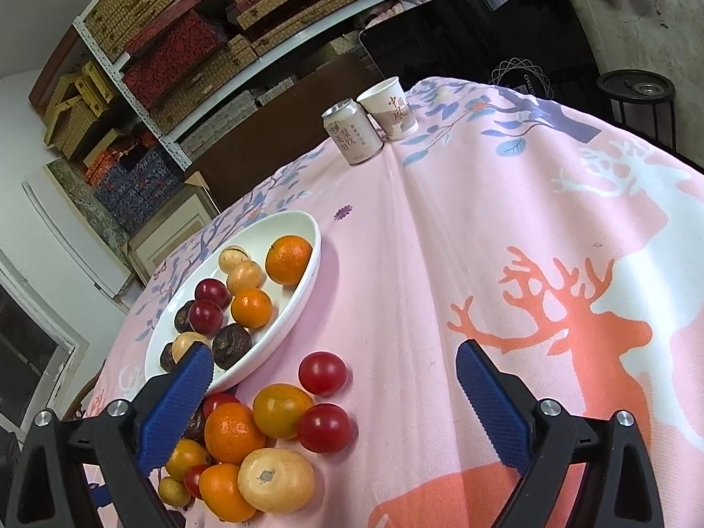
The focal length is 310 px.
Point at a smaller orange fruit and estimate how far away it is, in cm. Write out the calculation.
Position in the image: (252, 308)
Endpoints: (245, 326), (258, 289)
Size in the image = sqrt((258 - 245)**2 + (326 - 289)**2) = 39 px
Physical size ~ 3.5 cm
Distance = focal length * physical size / size in the image = 310 * 3.5 / 39 = 27.8 cm
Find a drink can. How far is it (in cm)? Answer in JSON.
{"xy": [346, 123], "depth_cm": 40.9}
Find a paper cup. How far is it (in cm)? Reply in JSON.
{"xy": [382, 100], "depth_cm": 39.1}
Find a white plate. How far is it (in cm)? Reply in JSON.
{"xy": [257, 238], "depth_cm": 39.6}
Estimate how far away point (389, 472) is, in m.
0.12
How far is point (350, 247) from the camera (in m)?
0.30
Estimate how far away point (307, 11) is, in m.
0.88
